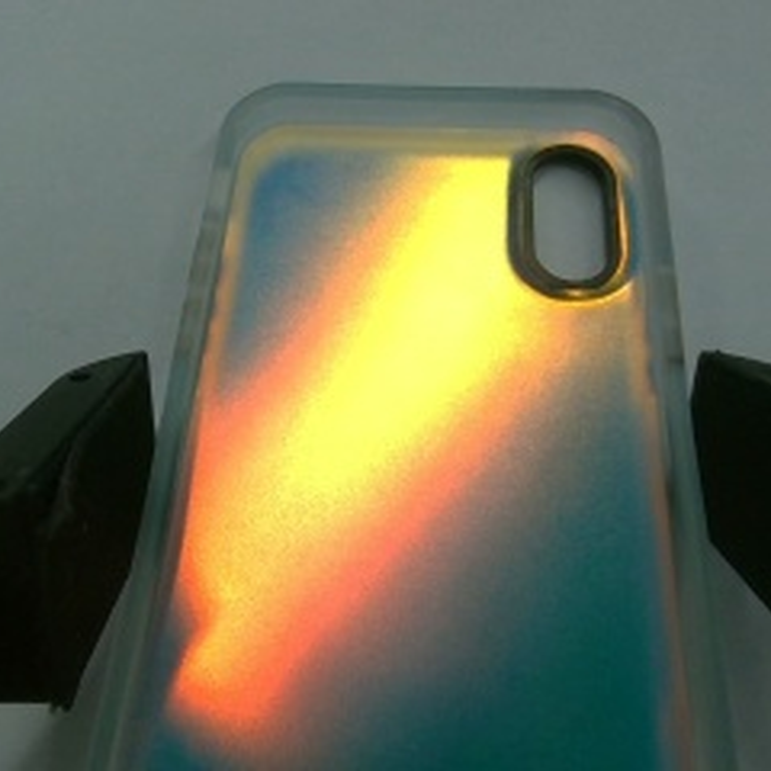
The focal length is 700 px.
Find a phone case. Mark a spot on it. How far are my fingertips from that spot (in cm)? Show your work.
Where the fingertips would meet: at (409, 398), depth: about 11.2 cm
Phone case: at (422, 467), depth: about 8.7 cm
Forward = object depth - fingertip depth = 8.7 - 11.2 = -2.5 cm
Right of the fingertips: about -0.1 cm
Down from the fingertips: about 0.8 cm
Distance = sqrt(forward^2 + right^2 + down^2) = sqrt((-2.5)^2 + (-0.1)^2 + 0.8^2) = 2.6 cm
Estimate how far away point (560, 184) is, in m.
0.102
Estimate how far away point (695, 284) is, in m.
0.116
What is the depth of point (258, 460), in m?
0.090
